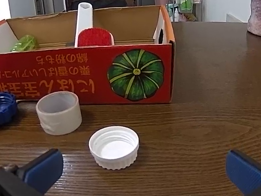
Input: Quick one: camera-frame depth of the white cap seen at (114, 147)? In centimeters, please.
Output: about 20.1 cm
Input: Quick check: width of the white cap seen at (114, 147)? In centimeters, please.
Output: about 4.1 cm
